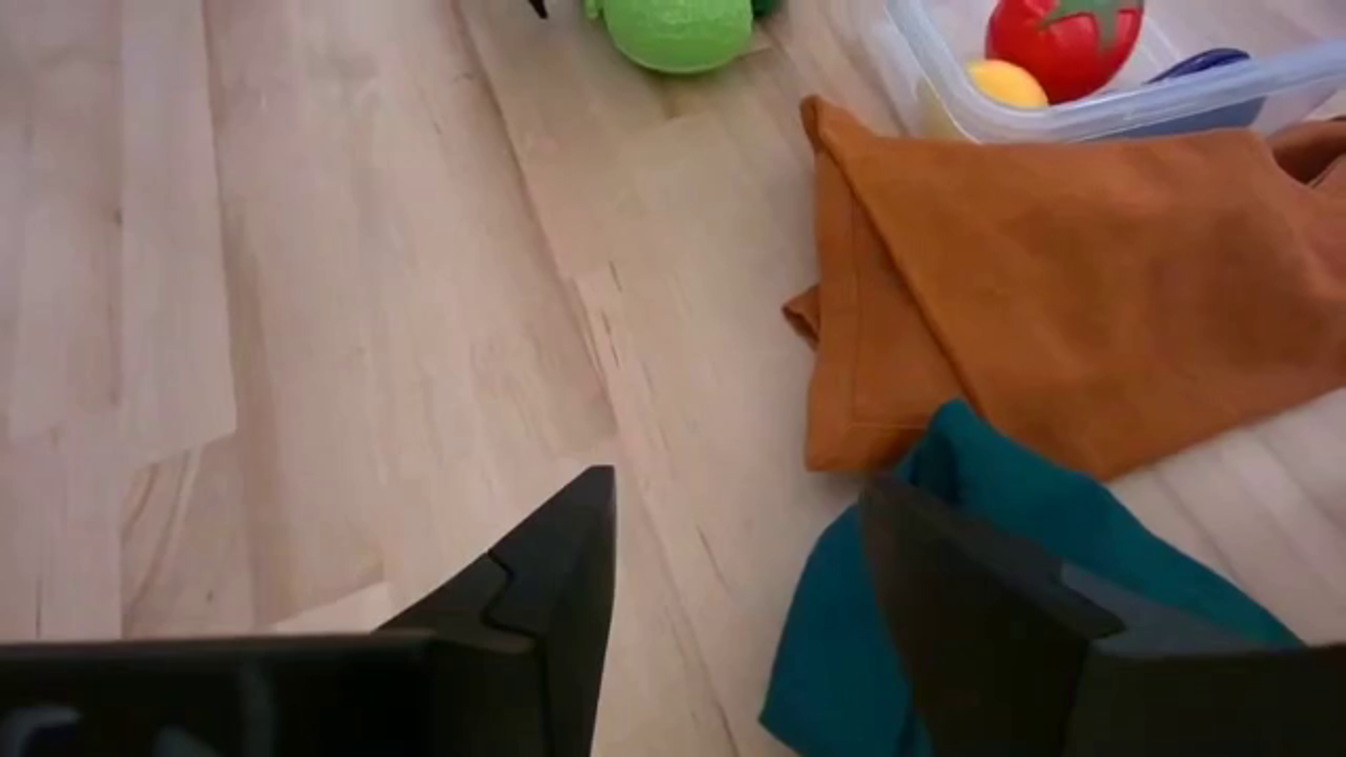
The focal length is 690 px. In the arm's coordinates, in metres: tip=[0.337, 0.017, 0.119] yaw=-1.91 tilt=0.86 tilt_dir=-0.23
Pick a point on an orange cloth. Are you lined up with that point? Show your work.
Orange cloth: pixel (1090, 284)
Going straight down, the gripper lands at: (751, 628)
Gap right in the image ≈ 0.107 m
Gap up in the image ≈ 0.088 m
Image right, in the arm's axes = (cos(yaw), sin(yaw)) = (cos(-1.91), sin(-1.91)) = (-0.333, -0.943)
Image up, in the arm's axes = (-sin(yaw), cos(yaw)) = (0.943, -0.333)
Move = gap right × image right + gap up × image up = 0.107 × (-0.333, -0.943) + 0.088 × (0.943, -0.333) = (0.047, -0.130) m
Target = tip + move = (0.337, 0.017) + (0.047, -0.130) = (0.384, -0.113) m
Distance to move = √(0.047² + (-0.130)²) = 0.138 m
Lined up (within 0.02 m)? 0.138 ≥ 0.02, so no
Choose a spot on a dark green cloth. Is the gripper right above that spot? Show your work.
Dark green cloth: pixel (838, 697)
Going straight down, the gripper lands at: (751, 628)
Gap right in the image ≈ 0.023 m
Gap up in the image ≈ -0.022 m
Image right, in the arm's axes = (cos(yaw), sin(yaw)) = (cos(-1.91), sin(-1.91)) = (-0.333, -0.943)
Image up, in the arm's axes = (-sin(yaw), cos(yaw)) = (0.943, -0.333)
Move = gap right × image right + gap up × image up = 0.023 × (-0.333, -0.943) + (-0.022) × (0.943, -0.333) = (-0.028, -0.014) m
Target = tip + move = (0.337, 0.017) + (-0.028, -0.014) = (0.309, 0.003) m
Distance to move = √((-0.028)² + (-0.014)²) = 0.031 m
Lined up (within 0.02 m)? 0.031 ≥ 0.02, so no
